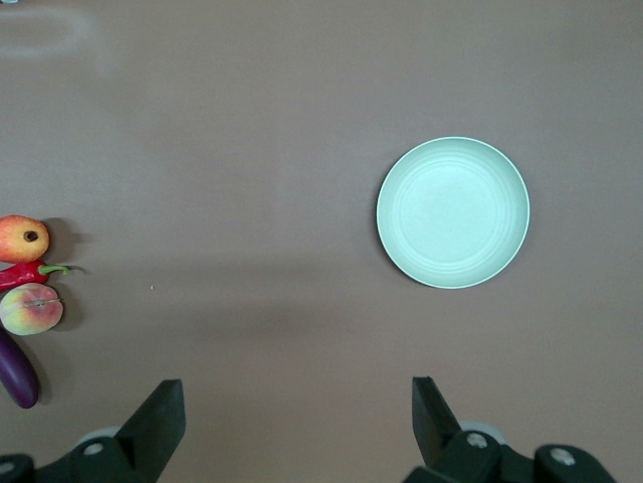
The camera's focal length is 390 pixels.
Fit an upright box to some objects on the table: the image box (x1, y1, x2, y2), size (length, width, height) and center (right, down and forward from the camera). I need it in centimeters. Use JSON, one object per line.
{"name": "mint green plate", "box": [377, 137, 529, 289], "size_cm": [22.2, 22.0, 1.7], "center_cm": [19.8, -4.3, 59.0]}

